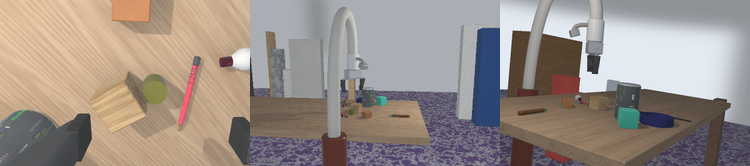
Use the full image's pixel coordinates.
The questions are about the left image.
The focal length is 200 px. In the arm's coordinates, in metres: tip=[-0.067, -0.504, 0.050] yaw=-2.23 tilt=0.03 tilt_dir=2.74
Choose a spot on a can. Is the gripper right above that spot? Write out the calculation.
Can: pixel (1, 148)
Where the gripper would land: (155, 81)
Gap right in the image ≈ -0.148 m
Gap up in the image ≈ -0.054 m
Image right, in the arm's axes = (cos(yaw), sin(yaw)) = (cos(-2.23), sin(-2.23)) = (-0.612, -0.790)
Image up, in the arm's axes = (-sin(yaw), cos(yaw)) = (0.790, -0.612)
Move = gap right · image right + gap up · image up = -0.148 · (-0.612, -0.790) + (-0.054) · (0.790, -0.612) = (0.048, 0.150) m
Target = tip + move = (-0.067, -0.504) + (0.048, 0.150) = (-0.019, -0.354) m
Length of the move = √(0.048² + 0.150²) = 0.157 m
Lined up (within 0.02 m)? 0.157 ≥ 0.02, so no
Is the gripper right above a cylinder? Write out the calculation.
Cylinder: pixel (154, 89)
Where the gripper would land: (155, 81)
Gap right in the image ≈ 0.000 m
Gap up in the image ≈ -0.009 m
Image right, in the arm's axes = (cos(yaw), sin(yaw)) = (cos(-2.23), sin(-2.23)) = (-0.612, -0.790)
Image up, in the arm's axes = (-sin(yaw), cos(yaw)) = (0.790, -0.612)
Move = gap right · image right + gap up · image up = 0.000 · (-0.612, -0.790) + (-0.009) · (0.790, -0.612) = (-0.007, 0.006) m
Target = tip + move = (-0.067, -0.504) + (-0.007, 0.006) = (-0.074, -0.498) m
Length of the move = √((-0.007)² + 0.006²) = 0.009 m
Lined up (within 0.02 m)? 0.009 < 0.02, so yes
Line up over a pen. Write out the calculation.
Pen: pixel (189, 90)
Where the gripper would land: (155, 81)
Gap right in the image ≈ 0.043 m
Gap up in the image ≈ -0.018 m
Image right, in the arm's axes = (cos(yaw), sin(yaw)) = (cos(-2.23), sin(-2.23)) = (-0.612, -0.790)
Image up, in the arm's axes = (-sin(yaw), cos(yaw)) = (0.790, -0.612)
Move = gap right · image right + gap up · image up = 0.043 · (-0.612, -0.790) + (-0.018) · (0.790, -0.612) = (-0.041, -0.023) m
Target = tip + move = (-0.067, -0.504) + (-0.041, -0.023) = (-0.108, -0.527) m
Length of the move = √((-0.041)² + (-0.023)²) = 0.047 m
Lined up before the move (within 0.02 m)? 0.047 ≥ 0.02, so no
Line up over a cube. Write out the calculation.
Cube: pixel (119, 103)
Where the gripper would land: (155, 81)
Gap right in the image ≈ -0.039 m
Gap up in the image ≈ -0.019 m
Image right, in the arm's axes = (cos(yaw), sin(yaw)) = (cos(-2.23), sin(-2.23)) = (-0.612, -0.790)
Image up, in the arm's axes = (-sin(yaw), cos(yaw)) = (0.790, -0.612)
Move = gap right · image right + gap up · image up = -0.039 · (-0.612, -0.790) + (-0.019) · (0.790, -0.612) = (0.009, 0.042) m
Target = tip + move = (-0.067, -0.504) + (0.009, 0.042) = (-0.058, -0.462) m
Length of the move = √(0.009² + 0.042²) = 0.043 m
Lined up before the move (within 0.02 m)? 0.043 ≥ 0.02, so no
